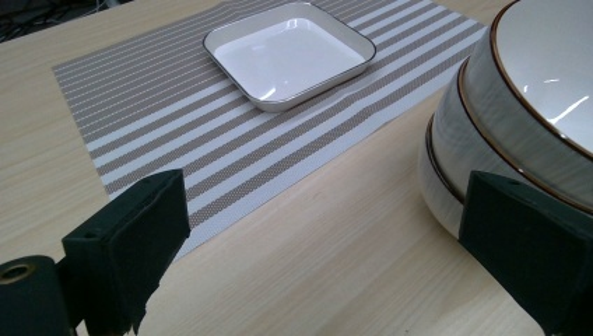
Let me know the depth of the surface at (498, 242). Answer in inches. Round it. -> 3 in
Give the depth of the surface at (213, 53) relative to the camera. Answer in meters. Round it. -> 0.34 m
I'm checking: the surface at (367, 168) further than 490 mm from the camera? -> no
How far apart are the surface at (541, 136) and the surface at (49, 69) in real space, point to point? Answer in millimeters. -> 451 mm
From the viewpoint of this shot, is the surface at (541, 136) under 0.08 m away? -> no
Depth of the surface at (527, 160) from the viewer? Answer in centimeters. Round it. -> 12 cm
